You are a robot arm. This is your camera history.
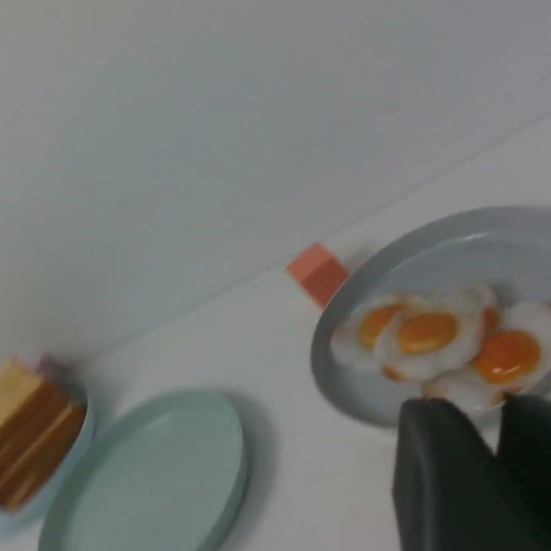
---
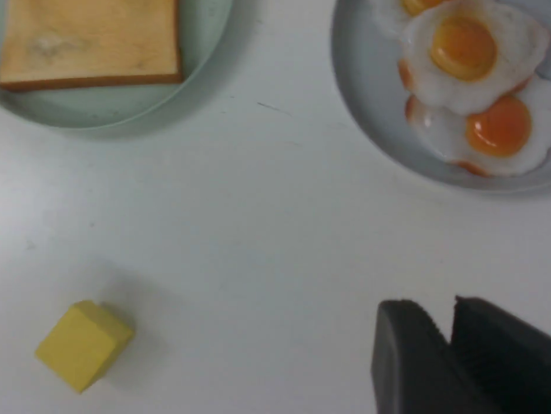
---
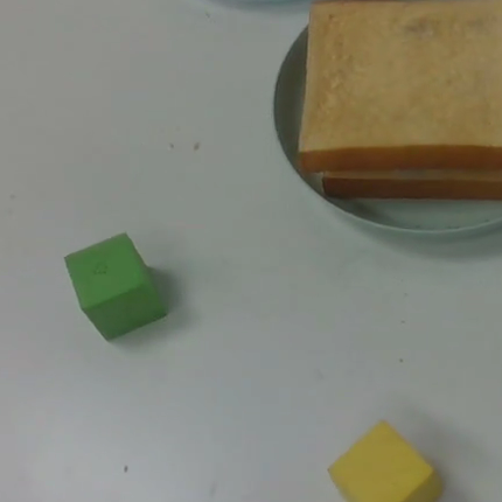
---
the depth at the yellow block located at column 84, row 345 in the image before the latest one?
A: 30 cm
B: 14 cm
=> A
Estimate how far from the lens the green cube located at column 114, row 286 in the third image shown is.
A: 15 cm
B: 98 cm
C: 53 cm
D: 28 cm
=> C
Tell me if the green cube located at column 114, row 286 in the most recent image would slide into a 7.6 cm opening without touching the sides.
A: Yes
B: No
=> A
